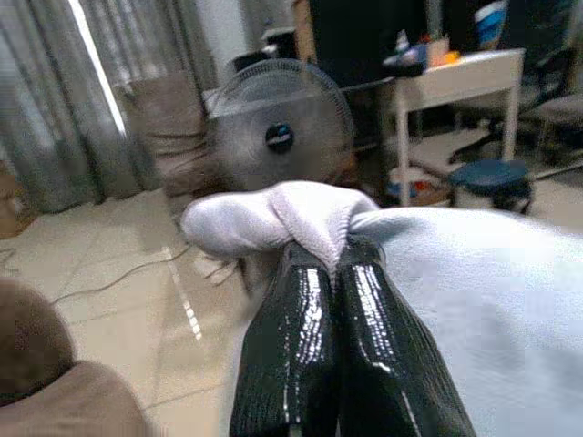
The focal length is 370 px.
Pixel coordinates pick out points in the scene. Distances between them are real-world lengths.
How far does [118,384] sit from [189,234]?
2.462ft

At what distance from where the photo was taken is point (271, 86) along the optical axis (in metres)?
1.100

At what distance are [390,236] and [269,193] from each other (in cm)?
3.8

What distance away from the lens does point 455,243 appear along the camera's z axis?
0.359 feet

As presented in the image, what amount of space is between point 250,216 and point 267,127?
1.041 meters

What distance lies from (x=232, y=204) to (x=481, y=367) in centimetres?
8.2

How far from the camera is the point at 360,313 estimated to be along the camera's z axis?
0.066 meters

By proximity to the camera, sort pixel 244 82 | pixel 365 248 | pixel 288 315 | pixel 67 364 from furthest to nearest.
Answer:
pixel 244 82, pixel 67 364, pixel 365 248, pixel 288 315

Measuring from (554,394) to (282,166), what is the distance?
1.079 meters

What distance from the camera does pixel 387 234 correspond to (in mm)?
108

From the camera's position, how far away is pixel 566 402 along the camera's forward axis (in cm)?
9.3

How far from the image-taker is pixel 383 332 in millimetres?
63

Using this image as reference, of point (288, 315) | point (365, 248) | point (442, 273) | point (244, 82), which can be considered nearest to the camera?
point (288, 315)

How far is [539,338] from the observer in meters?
0.101

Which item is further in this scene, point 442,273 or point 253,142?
point 253,142

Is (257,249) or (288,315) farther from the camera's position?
(257,249)

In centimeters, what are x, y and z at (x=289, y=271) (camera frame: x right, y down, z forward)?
(-0.1, 1.1, 7.5)

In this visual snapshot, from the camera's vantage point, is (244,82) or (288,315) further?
(244,82)

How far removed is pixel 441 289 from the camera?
10.6cm

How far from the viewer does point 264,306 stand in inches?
2.87

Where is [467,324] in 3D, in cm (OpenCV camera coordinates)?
(4.8, 2.9, 10.3)

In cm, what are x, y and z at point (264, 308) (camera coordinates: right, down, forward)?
(-0.5, 1.7, 7.2)

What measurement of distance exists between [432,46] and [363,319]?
148.8 centimetres
